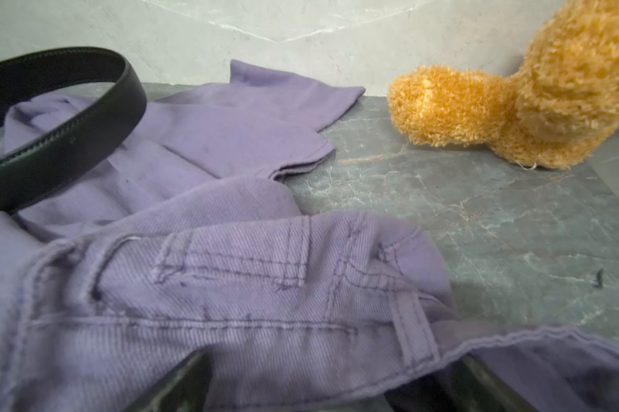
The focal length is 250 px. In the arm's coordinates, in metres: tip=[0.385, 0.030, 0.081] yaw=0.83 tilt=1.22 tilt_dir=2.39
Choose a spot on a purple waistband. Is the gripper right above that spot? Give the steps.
Purple waistband: at (261, 329)
Where the gripper would land: (332, 400)
Gap right in the image: about -0.031 m
Gap up in the image: about 0.010 m
Image right, in the arm's axes = (cos(yaw), sin(yaw)) = (cos(0.83), sin(0.83)) = (0.675, 0.738)
Image up, in the arm's axes = (-sin(yaw), cos(yaw)) = (-0.738, 0.675)
Move = gap right * image right + gap up * image up = -0.031 * (0.675, 0.738) + 0.010 * (-0.738, 0.675) = (-0.028, -0.016) m
New position = tip + move = (0.385, 0.030) + (-0.028, -0.016) = (0.357, 0.014) m
Length of the move = sqrt((-0.028)^2 + (-0.016)^2) = 0.032 m
Lined up (within 0.02 m)? 0.032 >= 0.02, so no
